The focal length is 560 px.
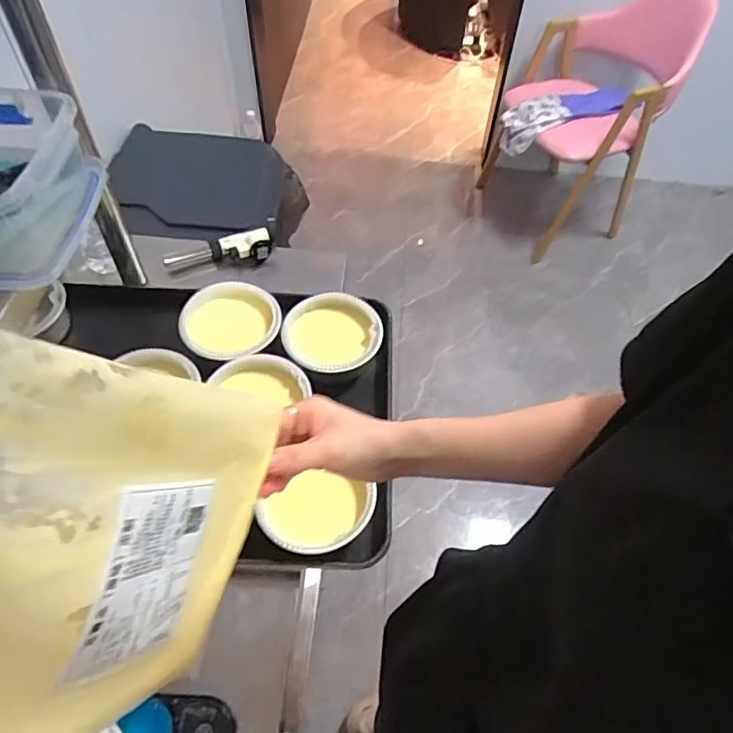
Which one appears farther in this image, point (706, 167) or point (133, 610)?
point (706, 167)

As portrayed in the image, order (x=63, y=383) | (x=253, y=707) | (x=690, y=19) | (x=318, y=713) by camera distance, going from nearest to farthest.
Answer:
(x=63, y=383), (x=253, y=707), (x=318, y=713), (x=690, y=19)

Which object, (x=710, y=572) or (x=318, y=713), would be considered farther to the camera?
(x=318, y=713)

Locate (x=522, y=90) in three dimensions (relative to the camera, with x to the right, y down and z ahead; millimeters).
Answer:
(514, -907, 1839)

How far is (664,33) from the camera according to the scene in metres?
1.706

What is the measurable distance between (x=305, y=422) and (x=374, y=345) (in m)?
0.329

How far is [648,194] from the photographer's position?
2.096m

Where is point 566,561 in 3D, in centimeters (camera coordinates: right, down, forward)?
(10.5, 10.3, 29.4)

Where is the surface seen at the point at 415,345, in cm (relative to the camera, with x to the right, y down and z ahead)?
(15.4, -6.6, 175.7)

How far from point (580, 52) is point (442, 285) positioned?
0.811 m

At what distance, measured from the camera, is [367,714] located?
3.710 feet

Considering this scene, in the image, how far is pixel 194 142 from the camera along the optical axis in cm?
129.0

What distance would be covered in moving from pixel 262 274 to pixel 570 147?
1.261 metres

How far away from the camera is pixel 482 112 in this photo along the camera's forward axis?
8.169 feet

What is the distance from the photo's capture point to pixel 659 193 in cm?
210.2

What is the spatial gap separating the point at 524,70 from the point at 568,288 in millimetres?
795

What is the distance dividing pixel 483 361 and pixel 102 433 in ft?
5.141

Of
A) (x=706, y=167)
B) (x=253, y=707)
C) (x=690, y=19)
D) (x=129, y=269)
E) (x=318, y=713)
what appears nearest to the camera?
(x=253, y=707)

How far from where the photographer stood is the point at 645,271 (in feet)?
6.433

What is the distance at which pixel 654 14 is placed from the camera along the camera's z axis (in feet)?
5.586

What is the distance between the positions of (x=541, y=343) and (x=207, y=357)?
1288 millimetres

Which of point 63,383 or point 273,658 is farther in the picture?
point 273,658

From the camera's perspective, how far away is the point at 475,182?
2.228 meters
